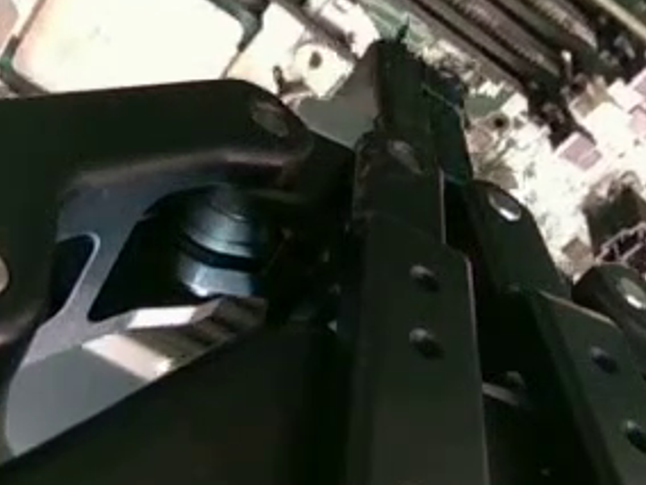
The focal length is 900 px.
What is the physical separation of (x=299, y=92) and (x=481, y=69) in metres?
0.04

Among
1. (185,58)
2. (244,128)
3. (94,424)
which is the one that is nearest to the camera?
(94,424)

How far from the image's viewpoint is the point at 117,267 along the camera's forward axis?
0.347ft

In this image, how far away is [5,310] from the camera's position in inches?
2.80

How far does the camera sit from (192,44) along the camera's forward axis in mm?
191

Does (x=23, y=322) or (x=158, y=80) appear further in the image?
(x=158, y=80)

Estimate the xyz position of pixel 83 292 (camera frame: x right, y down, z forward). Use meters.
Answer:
(-0.025, 0.005, 0.097)

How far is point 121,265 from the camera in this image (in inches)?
4.17

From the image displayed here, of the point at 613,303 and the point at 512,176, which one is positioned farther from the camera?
the point at 512,176

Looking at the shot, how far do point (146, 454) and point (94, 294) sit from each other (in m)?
0.03

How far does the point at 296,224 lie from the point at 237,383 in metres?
0.04

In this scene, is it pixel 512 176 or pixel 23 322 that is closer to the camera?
pixel 23 322

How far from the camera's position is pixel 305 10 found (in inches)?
7.46

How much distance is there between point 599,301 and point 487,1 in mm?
86

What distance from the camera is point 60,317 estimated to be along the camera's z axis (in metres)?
0.10

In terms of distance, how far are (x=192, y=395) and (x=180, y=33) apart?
0.13 metres

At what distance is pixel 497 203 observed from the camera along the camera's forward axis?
0.409 feet

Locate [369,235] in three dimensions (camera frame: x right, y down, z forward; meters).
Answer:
(0.005, -0.001, 0.095)

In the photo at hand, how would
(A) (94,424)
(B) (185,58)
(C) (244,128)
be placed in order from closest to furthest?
(A) (94,424)
(C) (244,128)
(B) (185,58)

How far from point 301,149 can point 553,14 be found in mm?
97

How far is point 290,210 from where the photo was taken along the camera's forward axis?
110 millimetres

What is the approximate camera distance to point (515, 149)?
8.27 inches

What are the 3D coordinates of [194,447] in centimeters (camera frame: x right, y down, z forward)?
(-1.0, 1.6, 7.2)
